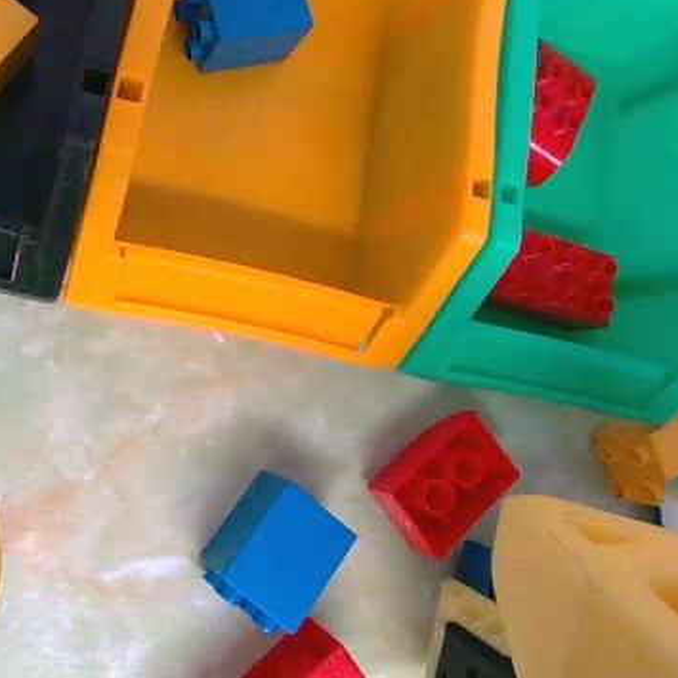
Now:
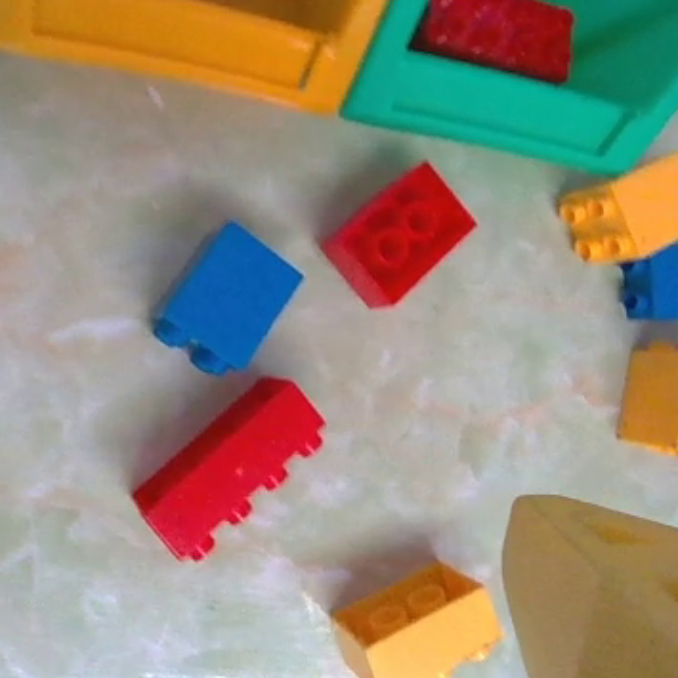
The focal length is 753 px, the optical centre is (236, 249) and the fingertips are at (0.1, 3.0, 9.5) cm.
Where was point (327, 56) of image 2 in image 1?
[391, 324]
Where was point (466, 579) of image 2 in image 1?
out of view
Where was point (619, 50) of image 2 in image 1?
[661, 303]
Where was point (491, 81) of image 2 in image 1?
[543, 345]
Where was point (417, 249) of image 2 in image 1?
[463, 499]
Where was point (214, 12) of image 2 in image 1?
[287, 283]
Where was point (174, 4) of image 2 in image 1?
[252, 278]
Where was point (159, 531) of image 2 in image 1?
out of view
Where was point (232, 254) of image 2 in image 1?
[287, 516]
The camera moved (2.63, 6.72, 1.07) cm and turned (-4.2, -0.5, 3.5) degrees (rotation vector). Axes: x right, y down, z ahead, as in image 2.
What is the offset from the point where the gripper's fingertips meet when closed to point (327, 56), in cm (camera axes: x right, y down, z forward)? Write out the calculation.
Match in image 1: (391, 324)
Lens distortion: small
With the camera's turn undone = (391, 324) rotated by (4.2, 0.5, -3.5) degrees = (400, 259)
Shift in y = 259 - 56 = 203 px
Pixels from centre = 259 - 249 = 10 px
Depth = (focal length * move down - pixels from centre * move ahead) / shift = (753 * 6.72 - 10 * 1.07) / 203 = (5060.16 - 10.7) / 203 = 5049.46 / 203 = 24.9 cm
Right of the camera = (x - centre x) * depth / focal length = (327 - 236) * 24.9 / 753 = 3.0 cm
Down from the camera = (y - centre y) * depth / focal length = (56 - 249) * 24.9 / 753 = -6.4 cm
Offset = (right, down, depth) - fingertips = (3.0, -6.4, 24.9) - (0.1, 3.0, 9.5) = (2.9, -9.4, 15.4) cm
Between the fingers? no
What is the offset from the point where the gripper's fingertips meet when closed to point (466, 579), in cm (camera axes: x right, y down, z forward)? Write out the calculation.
Match in image 1: out of view, so can't triangulate
Depth ~ 26.5 cm
Right of the camera = (x - centre x) * depth / focal length = (466 - 236) * 26.5 / 753 = 8.1 cm
Down from the camera = (y - centre y) * depth / focal length = (579 - 249) * 26.5 / 753 = 11.6 cm
Offset = (right, down, depth) - fingertips = (8.1, 11.6, 26.5) - (0.1, 3.0, 9.5) = (8.0, 8.6, 17.0) cm
Between the fingers? no
